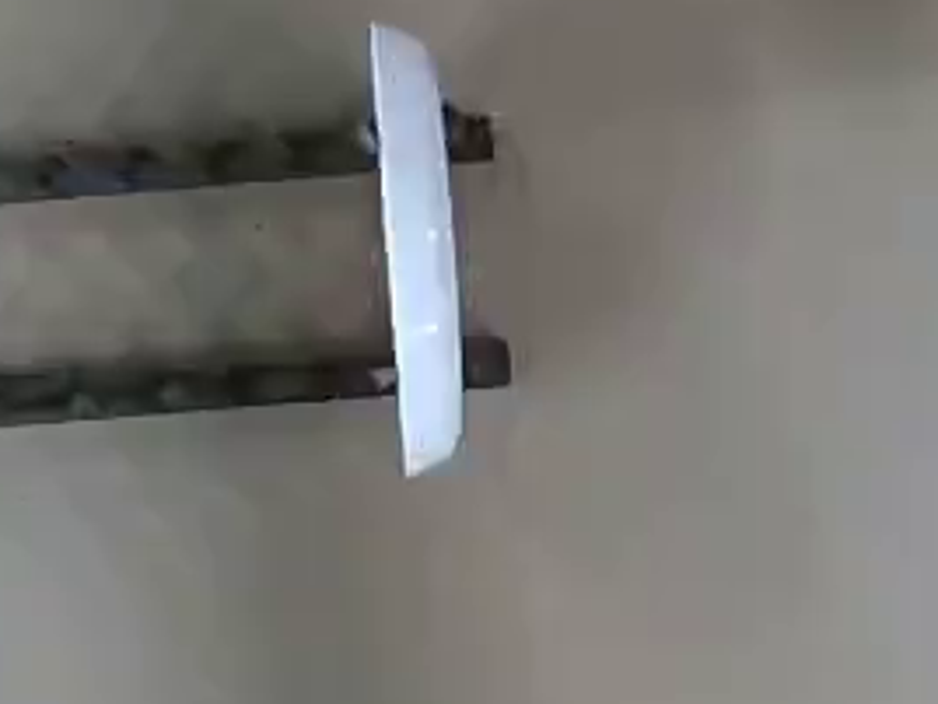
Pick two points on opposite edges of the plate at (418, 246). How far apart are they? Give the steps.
Actual size ~ 16.3 cm
Edge pixels: (403, 34), (438, 463)
Size in pixels = sqrt((438 - 403)**2 + (463 - 34)**2) = 430 px
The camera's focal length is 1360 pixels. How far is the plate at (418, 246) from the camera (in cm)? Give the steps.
Depth = focal length * actual size / size in pixels = 1360 * 16.3 / 430 = 51.6 cm
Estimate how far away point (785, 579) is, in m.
0.656
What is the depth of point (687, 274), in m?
0.651
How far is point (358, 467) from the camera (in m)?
0.657
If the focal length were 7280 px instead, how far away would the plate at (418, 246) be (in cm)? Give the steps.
Depth = focal length * actual size / size in pixels = 7280 * 16.3 / 430 = 276.0 cm
